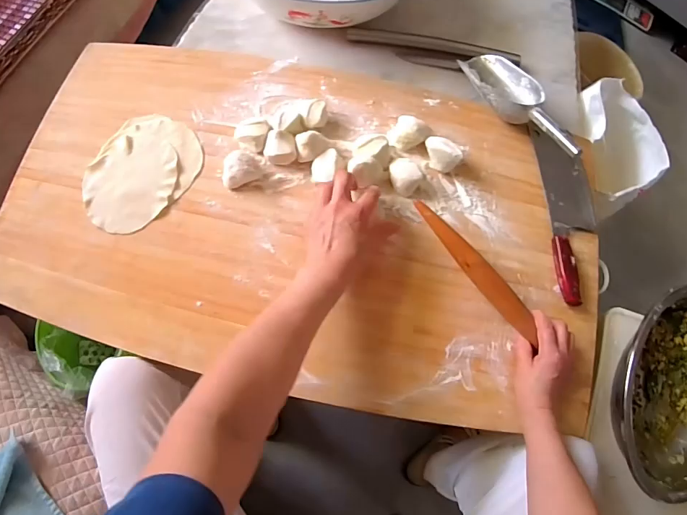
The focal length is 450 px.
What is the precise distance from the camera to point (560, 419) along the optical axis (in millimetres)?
513

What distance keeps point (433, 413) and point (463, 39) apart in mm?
646

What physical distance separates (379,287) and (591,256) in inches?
13.45

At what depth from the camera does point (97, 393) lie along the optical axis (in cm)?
46.2

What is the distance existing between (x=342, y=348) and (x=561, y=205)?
392mm

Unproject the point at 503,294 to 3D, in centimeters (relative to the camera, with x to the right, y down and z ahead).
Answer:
(20.4, 4.8, 54.1)

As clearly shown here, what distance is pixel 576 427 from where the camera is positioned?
53.4cm

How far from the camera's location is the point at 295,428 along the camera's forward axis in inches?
36.15

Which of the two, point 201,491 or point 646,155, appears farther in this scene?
point 646,155

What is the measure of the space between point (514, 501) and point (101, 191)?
69.0 centimetres

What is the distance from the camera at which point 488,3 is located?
2.568ft

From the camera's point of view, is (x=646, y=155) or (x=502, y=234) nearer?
(x=502, y=234)

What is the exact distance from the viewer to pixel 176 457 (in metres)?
0.292

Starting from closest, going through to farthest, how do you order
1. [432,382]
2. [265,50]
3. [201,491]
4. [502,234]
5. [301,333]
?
[201,491] < [301,333] < [432,382] < [502,234] < [265,50]

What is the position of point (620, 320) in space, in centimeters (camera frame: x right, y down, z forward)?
(45.4, 10.5, 62.2)

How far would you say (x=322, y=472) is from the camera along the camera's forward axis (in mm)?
907

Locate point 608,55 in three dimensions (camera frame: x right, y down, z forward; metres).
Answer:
(0.750, -0.561, 0.993)

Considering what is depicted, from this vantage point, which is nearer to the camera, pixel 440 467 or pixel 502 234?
pixel 502 234

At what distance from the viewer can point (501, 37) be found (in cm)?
75.0

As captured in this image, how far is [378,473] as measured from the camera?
907 mm

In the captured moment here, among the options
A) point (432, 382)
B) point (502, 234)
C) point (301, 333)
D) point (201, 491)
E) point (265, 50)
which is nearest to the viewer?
point (201, 491)

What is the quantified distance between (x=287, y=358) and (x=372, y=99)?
438 millimetres

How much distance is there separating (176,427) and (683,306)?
71.2cm
